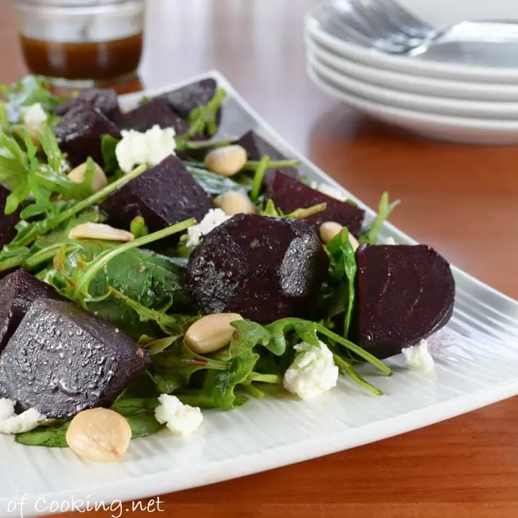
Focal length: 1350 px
Estimate the sliced round beet at (257, 268)'s real width, not how big it looks in the image. Measure in millimetres. Just the number. 46
For this photo, is the crumbled goat cheese at (9, 417) or the blanched almond at (100, 233) closer to the camera? crumbled goat cheese
What's the distance to the sliced round beet at (257, 268) from the camera position in millimetres? Just the number. 443
